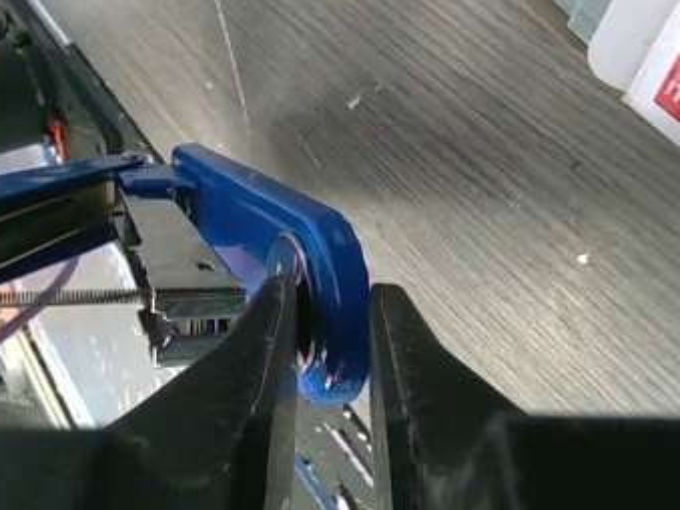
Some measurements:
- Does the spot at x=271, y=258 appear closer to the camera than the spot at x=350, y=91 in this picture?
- yep
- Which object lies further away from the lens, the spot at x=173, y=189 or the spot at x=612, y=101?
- the spot at x=173, y=189
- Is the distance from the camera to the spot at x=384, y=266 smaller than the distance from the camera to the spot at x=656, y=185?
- nope
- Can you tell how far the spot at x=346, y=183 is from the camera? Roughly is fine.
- 23cm
